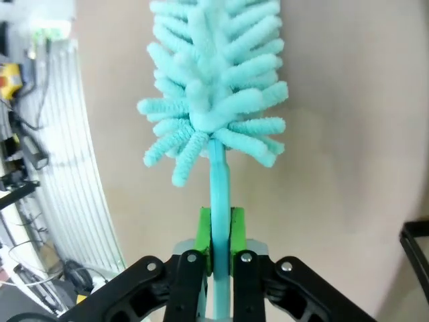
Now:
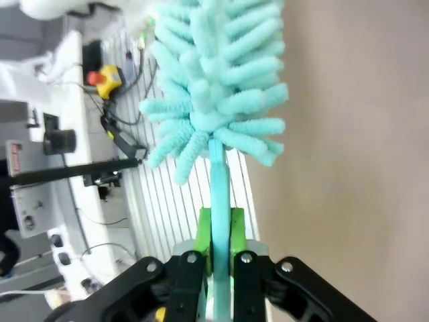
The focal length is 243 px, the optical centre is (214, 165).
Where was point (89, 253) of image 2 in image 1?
[16, 246]
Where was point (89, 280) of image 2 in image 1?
[19, 267]
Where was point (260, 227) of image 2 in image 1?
hidden
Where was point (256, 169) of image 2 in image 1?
[127, 237]
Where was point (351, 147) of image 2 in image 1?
hidden
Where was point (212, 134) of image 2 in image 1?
moved
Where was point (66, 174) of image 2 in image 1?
out of view
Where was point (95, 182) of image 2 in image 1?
[7, 188]
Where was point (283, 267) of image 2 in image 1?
on the gripper
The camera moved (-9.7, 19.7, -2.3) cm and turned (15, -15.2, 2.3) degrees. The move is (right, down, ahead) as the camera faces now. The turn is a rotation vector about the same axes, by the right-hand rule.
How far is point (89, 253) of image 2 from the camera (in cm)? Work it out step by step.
Match in image 1: (16, 246)
Lens distortion: too large to triangulate
Estimated depth ≈ 72.2 cm
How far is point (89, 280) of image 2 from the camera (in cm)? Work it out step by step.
Match in image 1: (19, 267)
Lens distortion: too large to triangulate
Estimated depth ≈ 74.7 cm
